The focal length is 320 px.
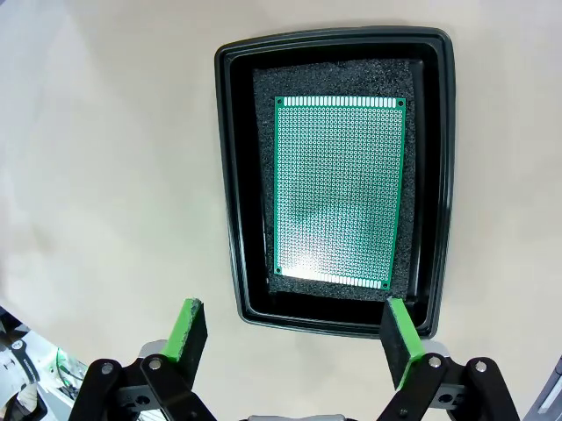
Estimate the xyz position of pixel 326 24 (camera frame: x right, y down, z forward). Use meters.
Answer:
(0.028, -0.126, 0.178)

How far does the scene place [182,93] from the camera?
0.727 ft

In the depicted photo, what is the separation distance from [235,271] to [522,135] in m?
0.213

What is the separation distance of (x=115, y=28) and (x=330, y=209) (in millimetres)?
252

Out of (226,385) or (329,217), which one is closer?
(329,217)

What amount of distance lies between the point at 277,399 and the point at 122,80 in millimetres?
332

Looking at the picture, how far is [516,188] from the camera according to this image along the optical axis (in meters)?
0.166

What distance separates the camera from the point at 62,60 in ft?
0.834

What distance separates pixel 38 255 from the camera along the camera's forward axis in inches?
13.95

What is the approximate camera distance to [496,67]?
0.151 metres

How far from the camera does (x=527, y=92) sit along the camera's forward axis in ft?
0.483

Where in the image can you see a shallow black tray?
(231, 175)

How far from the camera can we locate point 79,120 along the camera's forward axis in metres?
0.263

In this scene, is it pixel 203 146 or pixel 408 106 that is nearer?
pixel 408 106

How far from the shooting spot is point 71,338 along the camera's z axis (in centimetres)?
38.2

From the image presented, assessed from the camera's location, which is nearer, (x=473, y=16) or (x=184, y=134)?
(x=473, y=16)

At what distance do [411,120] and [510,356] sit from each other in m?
0.204

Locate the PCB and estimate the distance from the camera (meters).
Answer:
(341, 189), 0.193 meters

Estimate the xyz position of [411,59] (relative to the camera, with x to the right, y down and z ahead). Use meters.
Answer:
(0.076, -0.093, 0.159)
